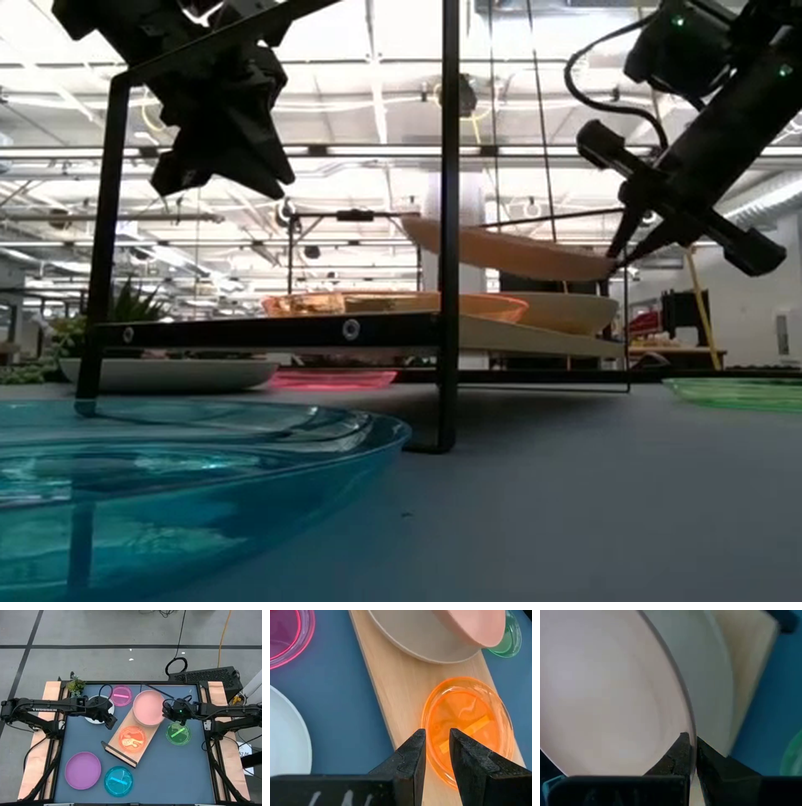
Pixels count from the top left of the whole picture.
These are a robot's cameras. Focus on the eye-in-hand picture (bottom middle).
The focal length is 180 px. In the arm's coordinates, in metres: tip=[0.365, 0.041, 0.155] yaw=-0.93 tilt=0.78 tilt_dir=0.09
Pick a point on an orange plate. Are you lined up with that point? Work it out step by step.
Orange plate: at (467, 725)
Spot straight below the gripper: (379, 751)
Gap right in the image ≈ 0.114 m
Gap up in the image ≈ 0.036 m
Image right, in the arm's axes = (cos(yaw), sin(yaw)) = (cos(-0.93), sin(-0.93)) = (0.598, -0.802)
Image up, in the arm's axes = (-sin(yaw), cos(yaw)) = (0.802, 0.598)
Move = gap right · image right + gap up · image up = 0.114 · (0.598, -0.802) + 0.036 · (0.802, 0.598) = (0.097, -0.070) m
Goal = tip + move = (0.365, 0.041) + (0.097, -0.070) = (0.462, -0.029) m
Length of the move = √(0.097² + (-0.070)²) = 0.120 m
Lined up (within 0.02 m)? 0.120 ≥ 0.02, so no
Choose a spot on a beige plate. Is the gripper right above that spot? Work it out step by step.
Beige plate: at (410, 638)
Spot straight below the gripper: (379, 751)
Gap right in the image ≈ 0.013 m
Gap up in the image ≈ 0.133 m
Image right, in the arm's axes = (cos(yaw), sin(yaw)) = (cos(-0.93), sin(-0.93)) = (0.598, -0.802)
Image up, in the arm's axes = (-sin(yaw), cos(yaw)) = (0.802, 0.598)
Move = gap right · image right + gap up · image up = 0.013 · (0.598, -0.802) + 0.133 · (0.802, 0.598) = (0.114, 0.069) m
Goal = tip + move = (0.365, 0.041) + (0.114, 0.069) = (0.479, 0.110) m
Length of the move = √(0.114² + 0.069²) = 0.133 m
Lined up (within 0.02 m)? 0.133 ≥ 0.02, so no
